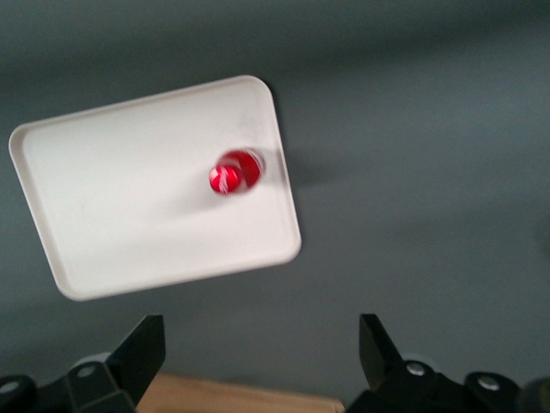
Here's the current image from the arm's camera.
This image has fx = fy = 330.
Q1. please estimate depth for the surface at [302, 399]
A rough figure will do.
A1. 54 centimeters

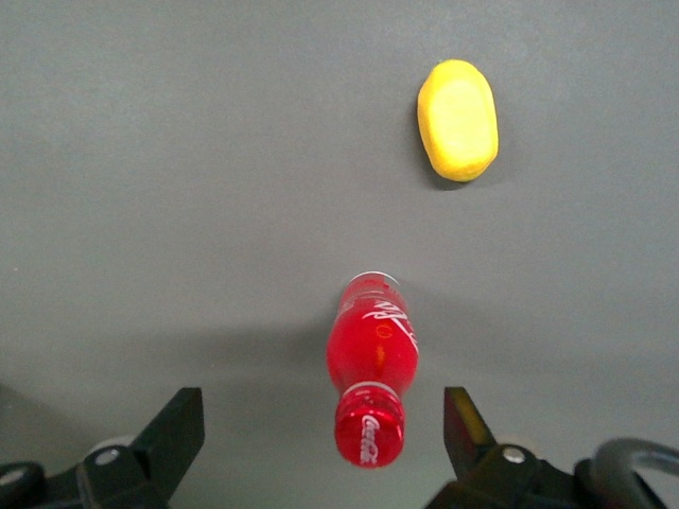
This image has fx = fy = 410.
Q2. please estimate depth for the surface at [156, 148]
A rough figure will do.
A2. 33 centimeters

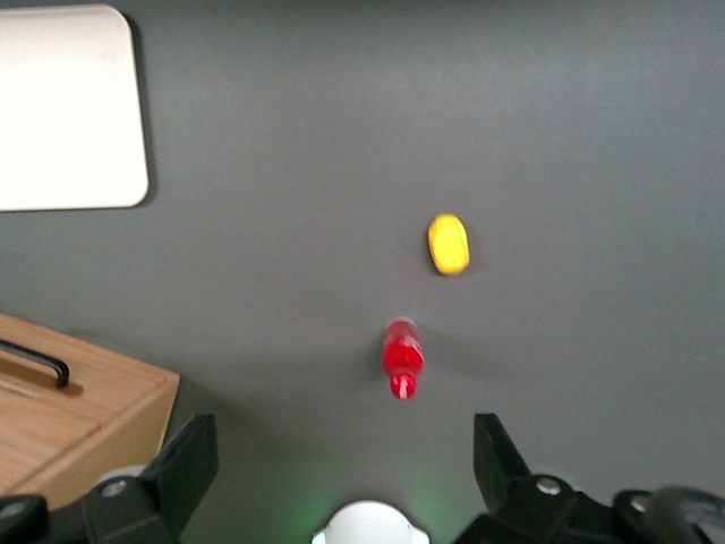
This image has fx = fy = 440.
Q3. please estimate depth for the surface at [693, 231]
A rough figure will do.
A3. 61 centimeters

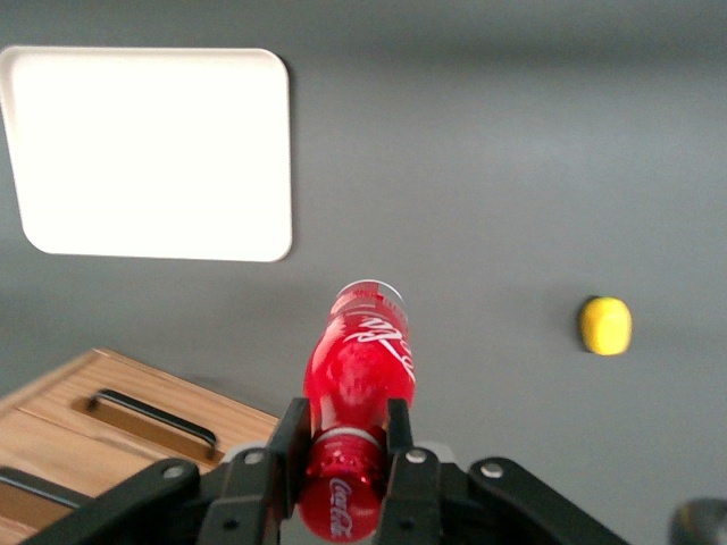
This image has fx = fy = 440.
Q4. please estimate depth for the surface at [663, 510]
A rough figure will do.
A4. 67 centimeters

